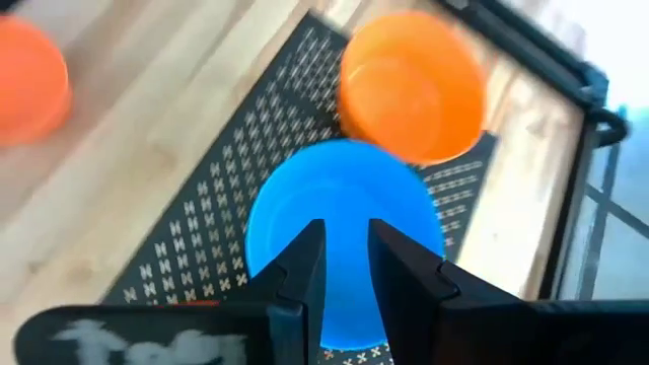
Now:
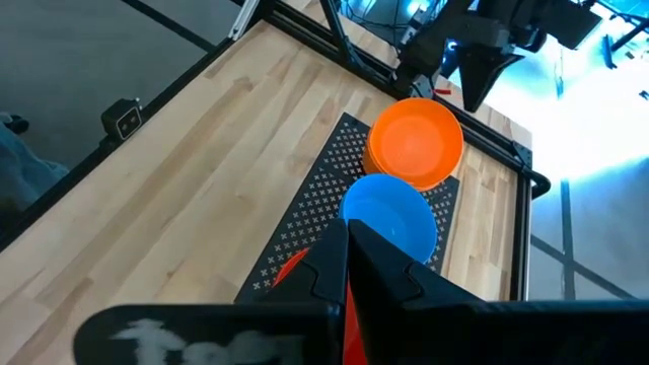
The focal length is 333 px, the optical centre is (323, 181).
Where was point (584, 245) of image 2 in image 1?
[628, 185]
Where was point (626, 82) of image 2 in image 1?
out of view
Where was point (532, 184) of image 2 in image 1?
[602, 128]
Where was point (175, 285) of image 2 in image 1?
[44, 282]
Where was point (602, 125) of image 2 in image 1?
out of view
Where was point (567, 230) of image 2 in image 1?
[612, 167]
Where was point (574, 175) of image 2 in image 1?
[637, 101]
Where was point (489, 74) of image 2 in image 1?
out of view
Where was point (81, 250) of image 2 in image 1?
out of view
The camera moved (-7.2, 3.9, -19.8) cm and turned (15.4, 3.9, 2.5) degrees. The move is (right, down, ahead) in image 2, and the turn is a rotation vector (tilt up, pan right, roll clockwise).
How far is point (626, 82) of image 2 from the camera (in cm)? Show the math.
Match in image 1: out of view, so can't triangulate
Depth by eye ≈ 369.0 cm
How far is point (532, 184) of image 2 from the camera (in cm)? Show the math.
Match in image 1: (602, 128)
Lens distortion: small
Corrected for the turn = (602, 128) rotated by (-15.4, -3.9, -2.5) degrees = (562, 208)
Parallax in x = 562 - 532 = 30 px
Pixels from centre = 562 - 323 = 239 px
Depth = (focal length · move right - pixels from centre · move ahead) / parallax = (333 · (-7.2) - 239 · (-19.8)) / 30 = (-2397.6 - (-4732.2)) / 30 = 2334.6 / 30 = 77.8 cm
